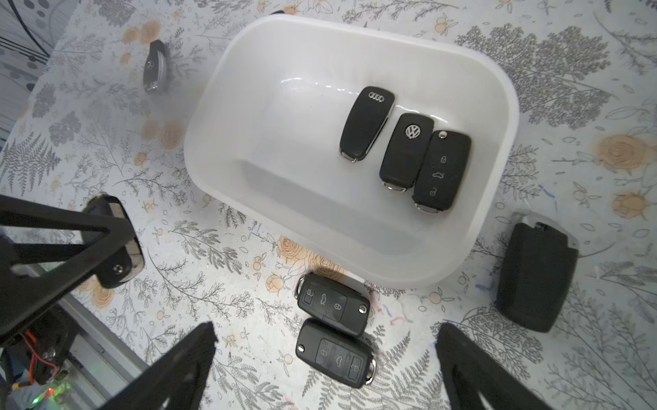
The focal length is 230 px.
### How long is the larger black fob? Round it. Spell it out.
Seven centimetres

### What's the 3D distance the held key located at column 133, row 254 to the larger black fob located at column 537, row 277? Round it. Spell it out.
Thirty centimetres

### Looking at this photo, what's the depth of the larger black fob? Round it. Spell it out.
Seventeen centimetres

